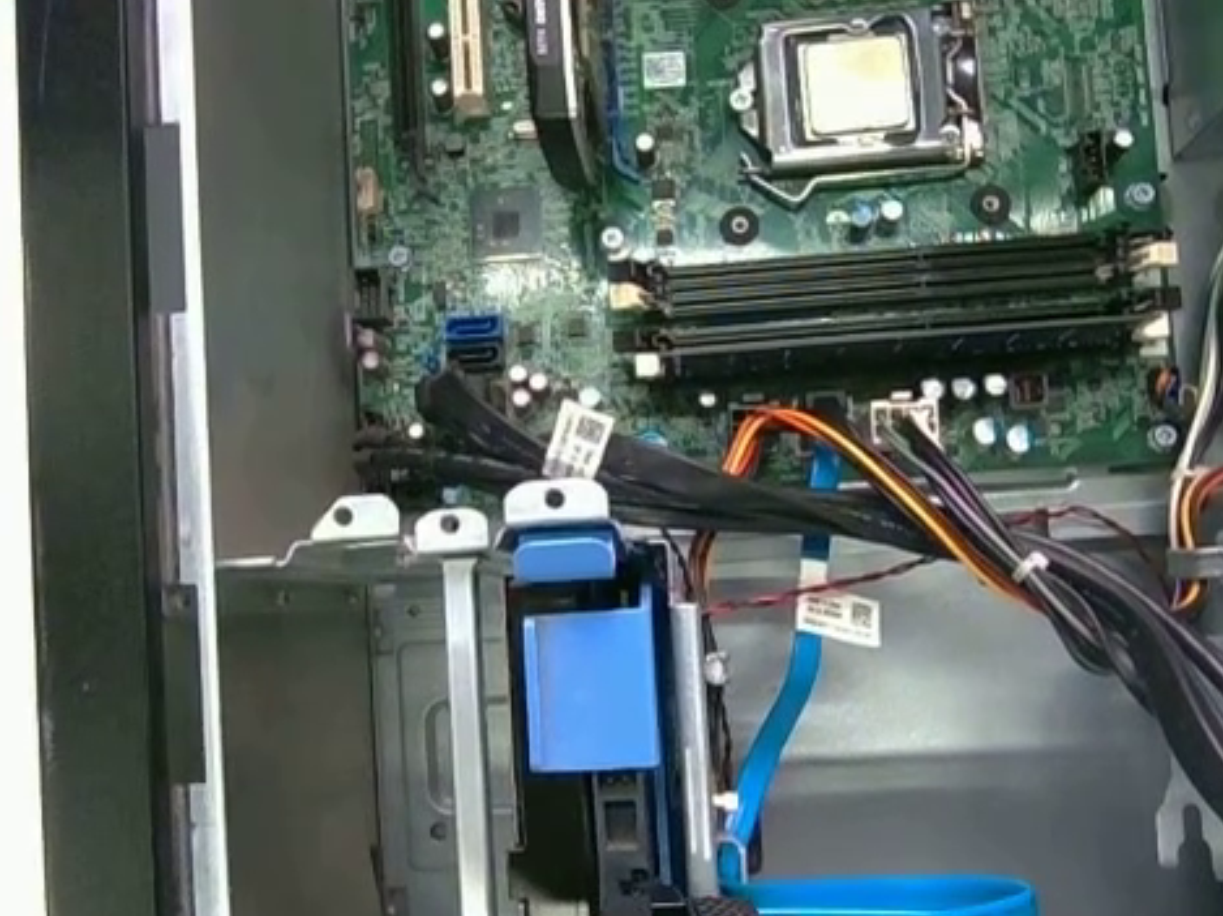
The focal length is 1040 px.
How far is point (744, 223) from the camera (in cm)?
31.4
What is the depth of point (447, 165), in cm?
32.2
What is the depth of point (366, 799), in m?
0.313
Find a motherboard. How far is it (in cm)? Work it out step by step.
Pixel: (697, 168)
Edges: (353, 190), (1161, 190)
Span in the image = 1161 − 353 = 808 px
Real span ≈ 24.4 cm
Distance from the camera = focal length × real span / span in the image = 1040 × 24.4 / 808 = 31.4 cm
